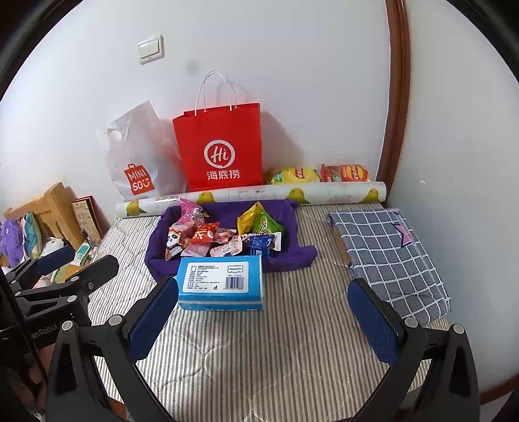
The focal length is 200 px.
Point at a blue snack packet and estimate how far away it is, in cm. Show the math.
Location: (258, 243)
Opposite edges: (249, 246), (270, 246)
Size in the image = 270 − 249 = 21 px
Real size ≈ 4.3 cm
Distance = focal length × real size ÷ size in the image = 200 × 4.3 ÷ 21 = 41.0 cm
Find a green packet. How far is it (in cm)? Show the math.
Location: (265, 224)
Opposite edges: (255, 220), (284, 229)
Size in the image = √((284 − 255)² + (229 − 220)²) = 30 px
Real size ≈ 6.9 cm
Distance = focal length × real size ÷ size in the image = 200 × 6.9 ÷ 30 = 46.0 cm
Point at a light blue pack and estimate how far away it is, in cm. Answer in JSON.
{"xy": [226, 283], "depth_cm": 31.6}
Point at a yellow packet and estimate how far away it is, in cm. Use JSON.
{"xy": [246, 221], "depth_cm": 46.8}
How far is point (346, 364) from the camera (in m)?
0.243
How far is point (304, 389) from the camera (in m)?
0.220
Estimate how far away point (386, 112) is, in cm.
53.6
